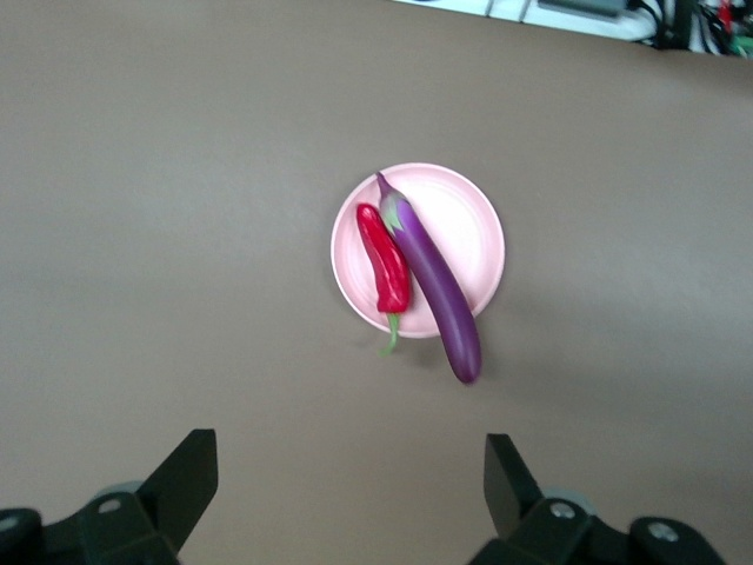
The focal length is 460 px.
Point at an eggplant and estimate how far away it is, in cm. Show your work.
Pixel: (442, 293)
Opposite edges: (387, 181), (478, 375)
Apparent span = √((478 - 387)² + (375 - 181)²) = 214 px
True span ≈ 23.9 cm
Depth = focal length × true span / apparent span = 460 × 23.9 / 214 = 51.4 cm
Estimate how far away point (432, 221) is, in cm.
54.6
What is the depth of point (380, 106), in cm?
54.9
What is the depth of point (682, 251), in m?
0.536
